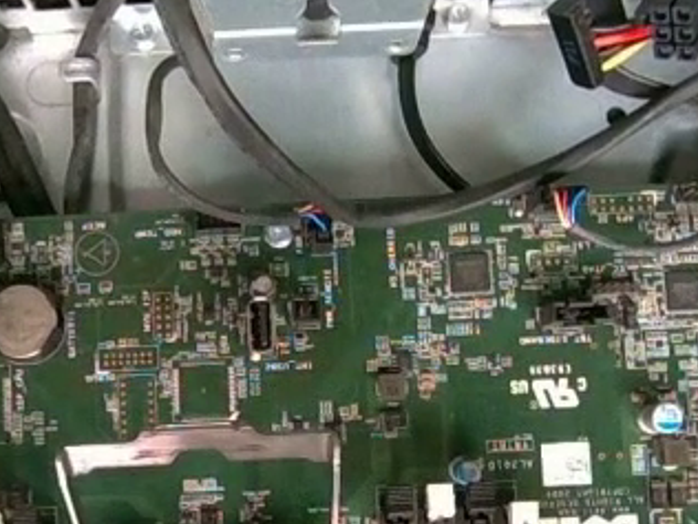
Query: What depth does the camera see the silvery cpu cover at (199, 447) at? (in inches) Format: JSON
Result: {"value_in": 9.0}
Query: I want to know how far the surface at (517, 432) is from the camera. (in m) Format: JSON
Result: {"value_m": 0.238}
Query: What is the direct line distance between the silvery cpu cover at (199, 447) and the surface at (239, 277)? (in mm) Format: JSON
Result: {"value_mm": 48}
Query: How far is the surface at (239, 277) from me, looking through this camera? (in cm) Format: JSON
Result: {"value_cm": 24.0}
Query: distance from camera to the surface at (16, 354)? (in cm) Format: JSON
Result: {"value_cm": 22.4}
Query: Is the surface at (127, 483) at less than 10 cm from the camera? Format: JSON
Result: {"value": false}
